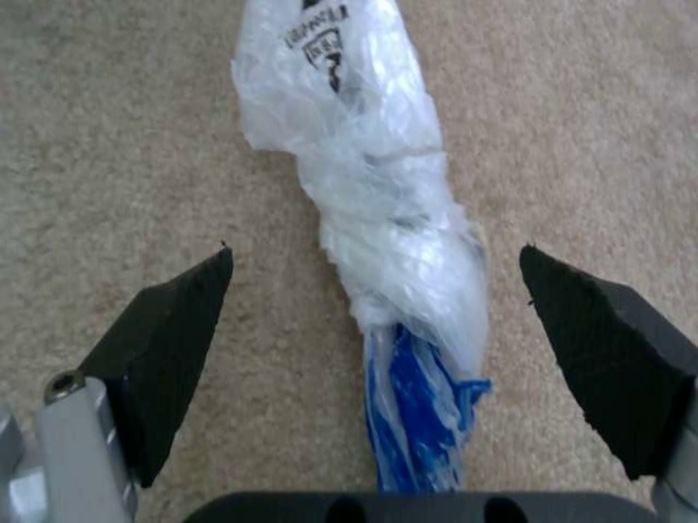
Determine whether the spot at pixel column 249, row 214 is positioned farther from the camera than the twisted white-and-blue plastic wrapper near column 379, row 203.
yes

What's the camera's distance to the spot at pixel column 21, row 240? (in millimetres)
116 millimetres or so.

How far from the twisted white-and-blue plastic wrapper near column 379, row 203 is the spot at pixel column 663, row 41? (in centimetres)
Just about 34.5 centimetres.

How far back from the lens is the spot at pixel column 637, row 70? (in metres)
Maybe 0.279 metres.

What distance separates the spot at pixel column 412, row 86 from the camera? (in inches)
It's about 4.6 inches away.

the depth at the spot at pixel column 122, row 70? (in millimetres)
Around 141 millimetres.

